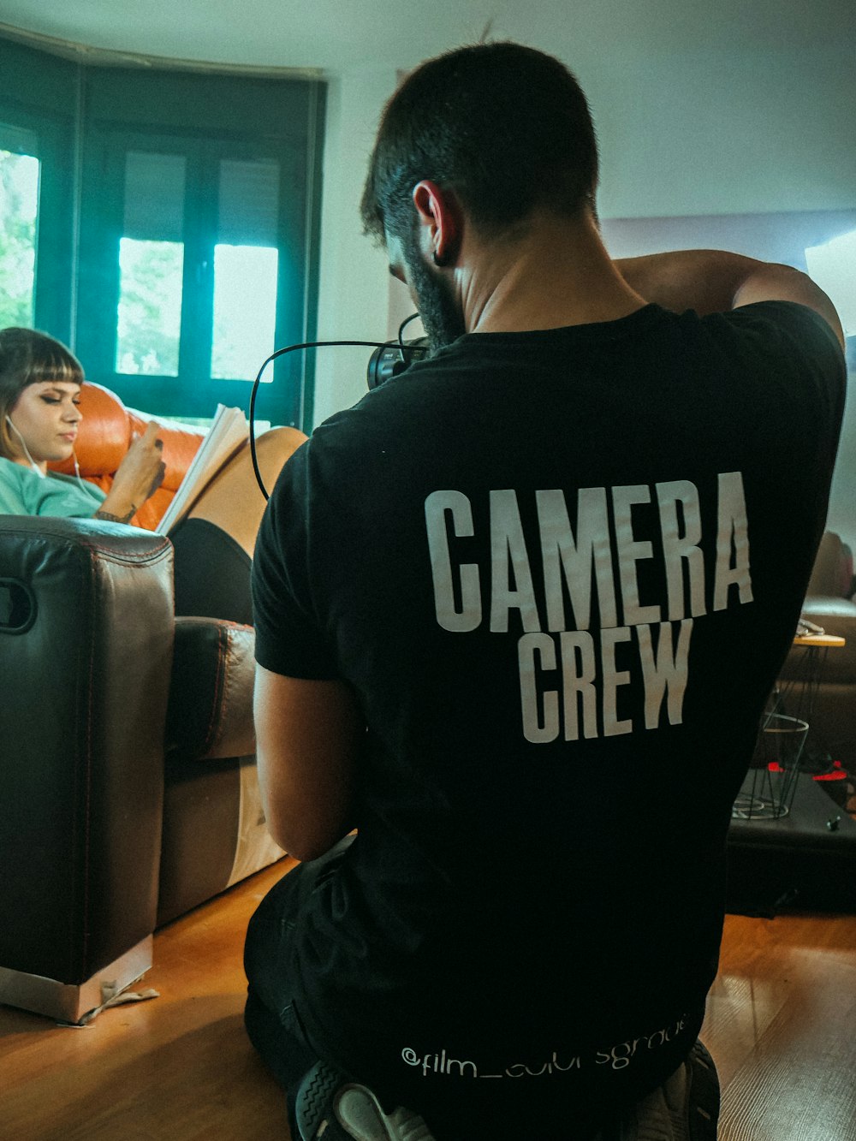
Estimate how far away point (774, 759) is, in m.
1.661
